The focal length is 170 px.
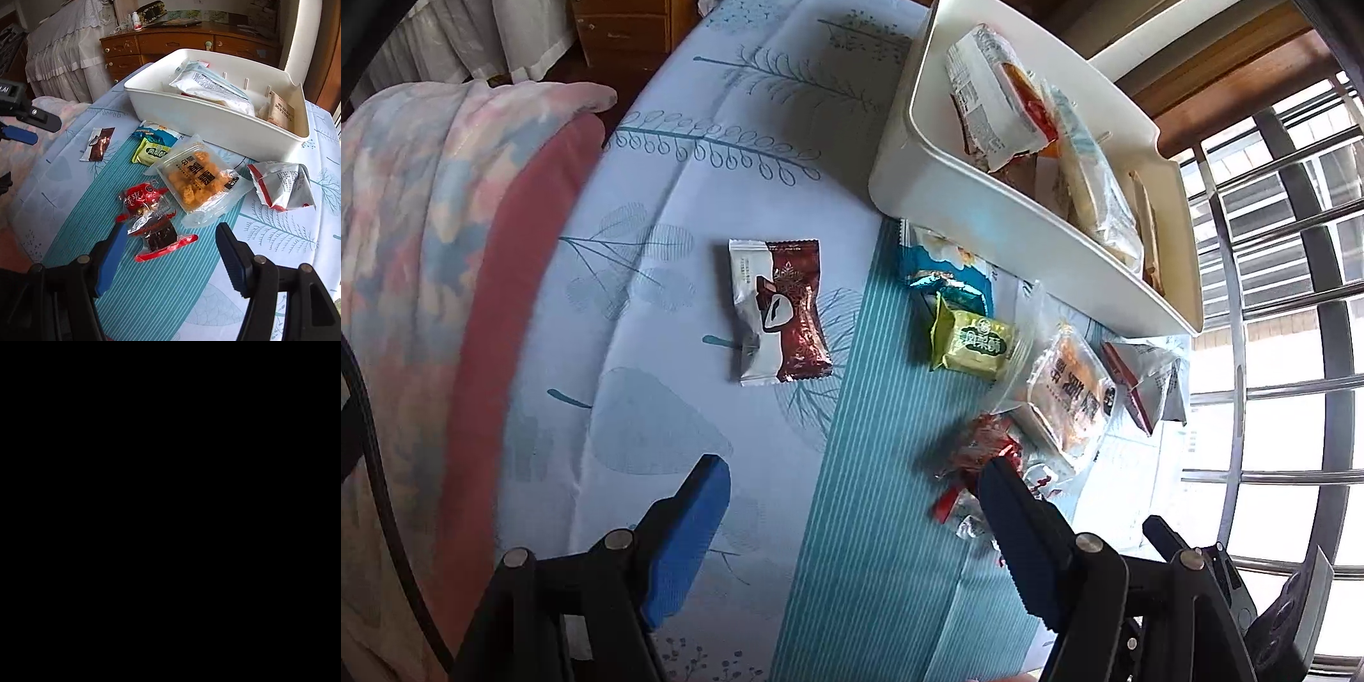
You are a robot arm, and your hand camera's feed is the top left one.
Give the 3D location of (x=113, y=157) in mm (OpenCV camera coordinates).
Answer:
(-101, -24, 294)

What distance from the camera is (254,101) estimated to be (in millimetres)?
348

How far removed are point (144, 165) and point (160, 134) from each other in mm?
58

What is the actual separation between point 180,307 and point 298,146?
252mm

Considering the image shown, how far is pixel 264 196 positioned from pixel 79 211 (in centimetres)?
26.4

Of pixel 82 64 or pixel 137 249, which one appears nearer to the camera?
pixel 137 249

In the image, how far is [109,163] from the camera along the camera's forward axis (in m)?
0.287

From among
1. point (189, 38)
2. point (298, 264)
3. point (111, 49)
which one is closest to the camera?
point (298, 264)

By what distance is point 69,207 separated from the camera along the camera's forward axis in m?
0.246

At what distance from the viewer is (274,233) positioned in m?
0.191

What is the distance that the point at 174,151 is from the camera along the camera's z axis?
0.801ft

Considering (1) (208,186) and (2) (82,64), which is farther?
(2) (82,64)

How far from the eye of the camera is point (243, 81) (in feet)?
1.193

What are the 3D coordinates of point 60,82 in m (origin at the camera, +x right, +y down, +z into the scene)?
(-1.049, -0.863, 1.239)

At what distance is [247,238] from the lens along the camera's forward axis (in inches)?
7.65

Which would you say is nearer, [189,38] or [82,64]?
[189,38]

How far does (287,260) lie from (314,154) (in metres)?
0.218

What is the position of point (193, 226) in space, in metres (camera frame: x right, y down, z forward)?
(0.026, 0.062, 0.182)

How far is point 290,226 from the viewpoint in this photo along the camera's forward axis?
0.630ft

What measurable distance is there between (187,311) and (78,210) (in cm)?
21.6

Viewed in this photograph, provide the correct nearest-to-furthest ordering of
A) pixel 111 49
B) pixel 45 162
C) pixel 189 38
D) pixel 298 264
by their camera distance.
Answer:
pixel 298 264
pixel 45 162
pixel 189 38
pixel 111 49

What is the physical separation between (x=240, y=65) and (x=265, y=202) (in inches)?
13.26

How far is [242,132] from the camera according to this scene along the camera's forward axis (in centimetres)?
22.2
